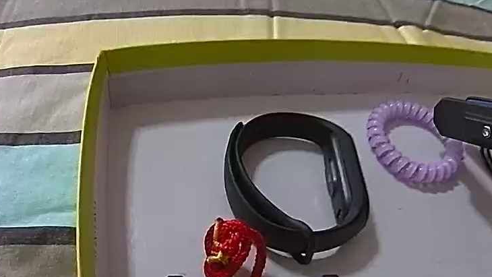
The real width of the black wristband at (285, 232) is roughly 5.3 cm.
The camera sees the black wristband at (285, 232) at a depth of 14.2 cm.
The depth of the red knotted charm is 12.9 cm.
